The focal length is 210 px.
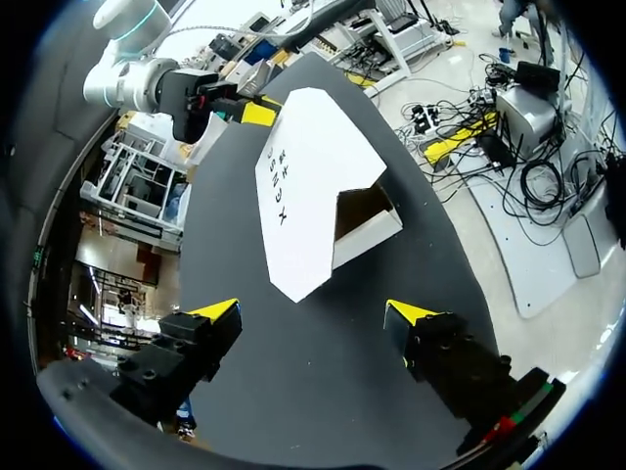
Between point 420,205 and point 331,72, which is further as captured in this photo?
point 331,72

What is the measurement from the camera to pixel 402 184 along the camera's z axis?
0.191 metres

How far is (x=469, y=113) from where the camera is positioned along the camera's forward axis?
77.5 cm

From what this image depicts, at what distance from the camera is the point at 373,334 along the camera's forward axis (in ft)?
0.550

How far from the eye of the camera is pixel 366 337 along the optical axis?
0.171 metres

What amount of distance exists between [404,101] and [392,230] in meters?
1.389

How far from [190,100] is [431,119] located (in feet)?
3.844

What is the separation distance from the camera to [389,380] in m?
0.141

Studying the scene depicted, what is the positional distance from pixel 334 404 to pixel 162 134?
4.607m

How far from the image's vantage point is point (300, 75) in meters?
0.417

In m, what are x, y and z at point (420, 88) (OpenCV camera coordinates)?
(0.731, -0.984, 1.043)

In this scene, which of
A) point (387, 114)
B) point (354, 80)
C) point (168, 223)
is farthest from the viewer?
point (168, 223)

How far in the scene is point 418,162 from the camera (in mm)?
940

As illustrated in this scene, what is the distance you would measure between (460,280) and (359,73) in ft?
6.604

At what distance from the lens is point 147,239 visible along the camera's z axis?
92.99 inches

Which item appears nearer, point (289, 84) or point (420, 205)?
point (420, 205)

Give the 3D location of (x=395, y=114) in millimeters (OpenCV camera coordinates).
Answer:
(535, -769, 1134)

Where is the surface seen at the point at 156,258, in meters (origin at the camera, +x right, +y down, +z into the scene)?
(-3.798, 0.686, 3.886)

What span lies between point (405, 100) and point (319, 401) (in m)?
1.552

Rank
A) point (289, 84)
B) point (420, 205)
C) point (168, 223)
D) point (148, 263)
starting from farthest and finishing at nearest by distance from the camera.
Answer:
1. point (148, 263)
2. point (168, 223)
3. point (289, 84)
4. point (420, 205)

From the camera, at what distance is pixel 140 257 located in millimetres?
3584

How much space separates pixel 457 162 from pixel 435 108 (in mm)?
421
